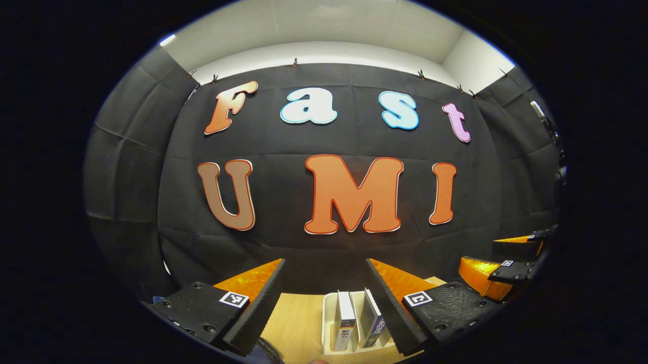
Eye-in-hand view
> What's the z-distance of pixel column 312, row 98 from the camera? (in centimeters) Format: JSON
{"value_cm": 56.9}
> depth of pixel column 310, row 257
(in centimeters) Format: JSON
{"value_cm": 56.3}
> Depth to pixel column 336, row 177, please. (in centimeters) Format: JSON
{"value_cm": 54.1}
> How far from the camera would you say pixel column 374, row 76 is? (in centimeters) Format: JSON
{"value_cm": 58.4}
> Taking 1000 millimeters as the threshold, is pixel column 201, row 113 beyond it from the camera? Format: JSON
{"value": false}
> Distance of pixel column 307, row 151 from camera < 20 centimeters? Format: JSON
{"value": false}
